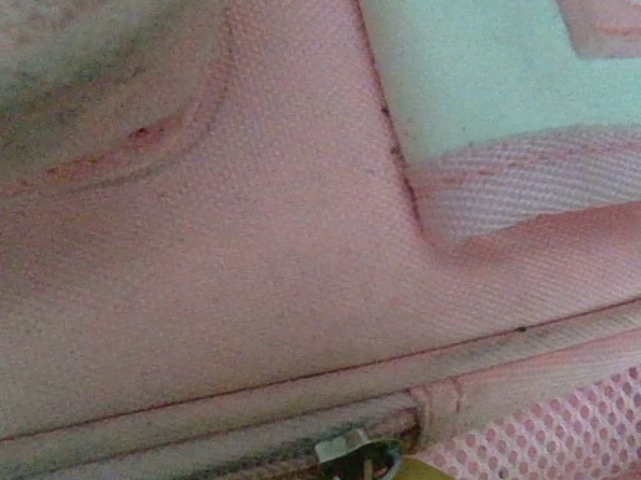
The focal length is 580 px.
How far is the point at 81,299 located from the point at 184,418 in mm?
20

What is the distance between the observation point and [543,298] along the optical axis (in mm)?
88

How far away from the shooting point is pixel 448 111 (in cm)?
7.9

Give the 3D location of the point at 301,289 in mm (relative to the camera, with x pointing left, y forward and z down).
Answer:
(3, 80, 7)

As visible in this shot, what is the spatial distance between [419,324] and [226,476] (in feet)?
0.114

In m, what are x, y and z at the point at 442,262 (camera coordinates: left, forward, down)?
(-0.018, 0.084, 0.003)

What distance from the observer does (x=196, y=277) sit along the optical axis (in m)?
0.077

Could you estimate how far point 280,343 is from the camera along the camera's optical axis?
0.260 ft

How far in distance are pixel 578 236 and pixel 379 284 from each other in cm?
3.5

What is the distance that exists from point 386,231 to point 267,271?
0.059ft

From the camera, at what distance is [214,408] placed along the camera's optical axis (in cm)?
7.7

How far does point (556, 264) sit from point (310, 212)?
40 mm

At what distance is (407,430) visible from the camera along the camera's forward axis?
0.082 meters

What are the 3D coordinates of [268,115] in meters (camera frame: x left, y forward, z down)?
(0.007, 0.081, -0.017)

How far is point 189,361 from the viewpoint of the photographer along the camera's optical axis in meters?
0.077

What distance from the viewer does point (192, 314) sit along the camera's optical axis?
7.7 centimetres

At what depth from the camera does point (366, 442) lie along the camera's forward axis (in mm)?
78

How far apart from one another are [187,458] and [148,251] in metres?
0.028
